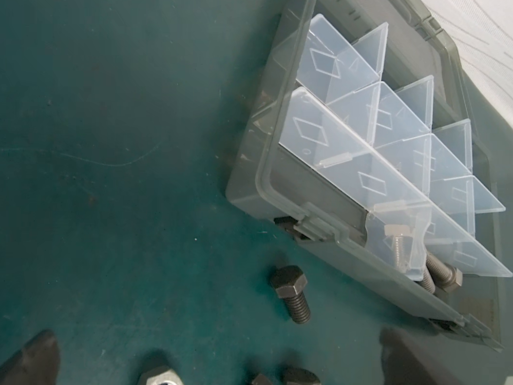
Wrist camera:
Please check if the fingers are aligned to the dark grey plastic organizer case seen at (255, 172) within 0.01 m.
no

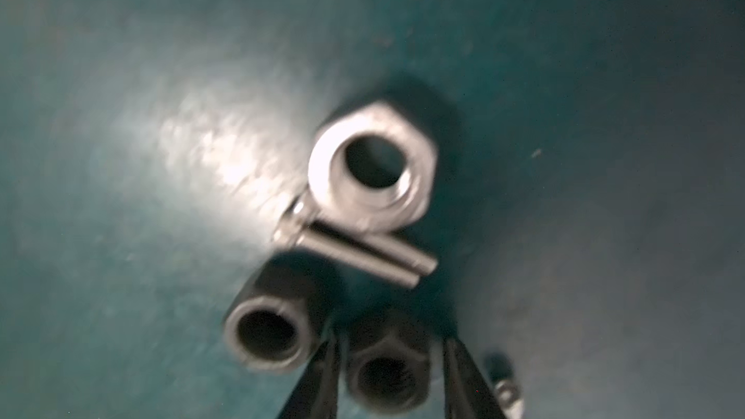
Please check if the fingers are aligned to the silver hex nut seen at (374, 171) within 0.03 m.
no

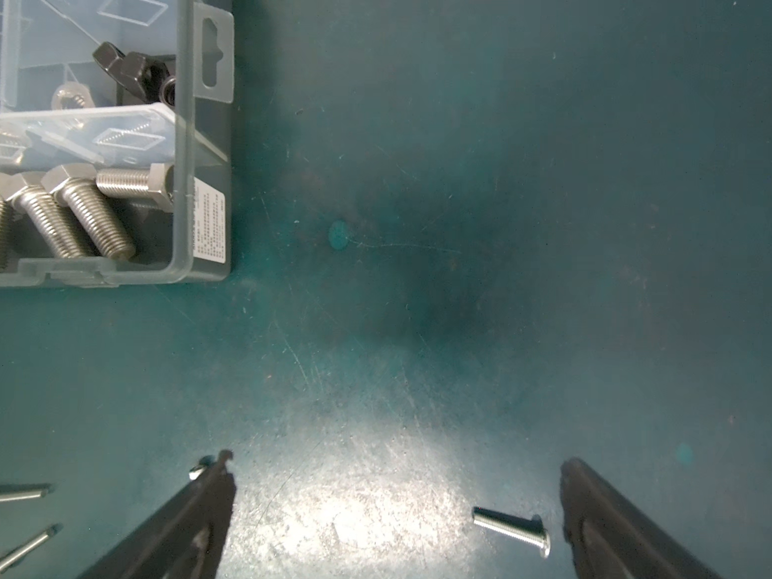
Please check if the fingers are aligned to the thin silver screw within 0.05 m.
no

